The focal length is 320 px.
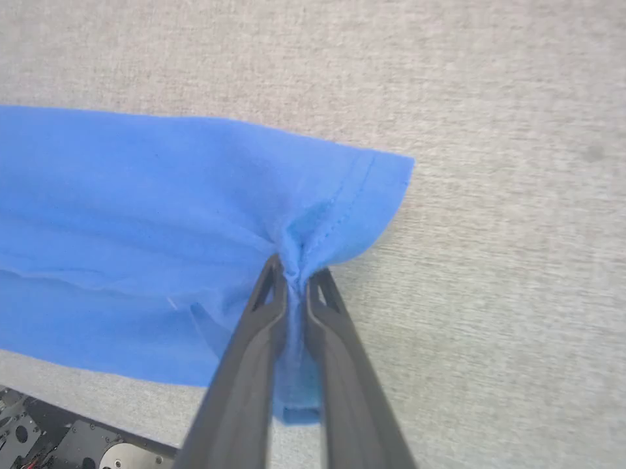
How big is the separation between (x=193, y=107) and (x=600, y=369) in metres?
0.203

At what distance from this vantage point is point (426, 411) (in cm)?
14.0

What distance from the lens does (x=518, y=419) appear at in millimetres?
135

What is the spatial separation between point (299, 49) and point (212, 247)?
9.7 cm

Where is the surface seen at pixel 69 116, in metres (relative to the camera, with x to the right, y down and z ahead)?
(-0.123, -0.060, 0.148)

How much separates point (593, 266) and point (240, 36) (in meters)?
0.175

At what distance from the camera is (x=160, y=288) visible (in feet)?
0.464

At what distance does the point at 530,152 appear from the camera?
0.129m

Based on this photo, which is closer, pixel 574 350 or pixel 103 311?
pixel 574 350

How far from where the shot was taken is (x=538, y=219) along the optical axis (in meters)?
0.129

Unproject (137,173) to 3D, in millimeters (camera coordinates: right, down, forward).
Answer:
(-81, -28, 141)

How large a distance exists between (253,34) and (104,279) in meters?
0.136

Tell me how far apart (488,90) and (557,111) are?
27 mm

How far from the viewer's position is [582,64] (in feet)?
0.418

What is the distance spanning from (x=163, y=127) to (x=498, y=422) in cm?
19.2

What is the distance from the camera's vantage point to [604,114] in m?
0.126

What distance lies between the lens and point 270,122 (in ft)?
0.470

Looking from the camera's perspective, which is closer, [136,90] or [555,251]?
[555,251]

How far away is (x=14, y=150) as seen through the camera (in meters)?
0.148

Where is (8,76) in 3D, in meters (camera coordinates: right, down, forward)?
(-0.181, -0.094, 0.167)
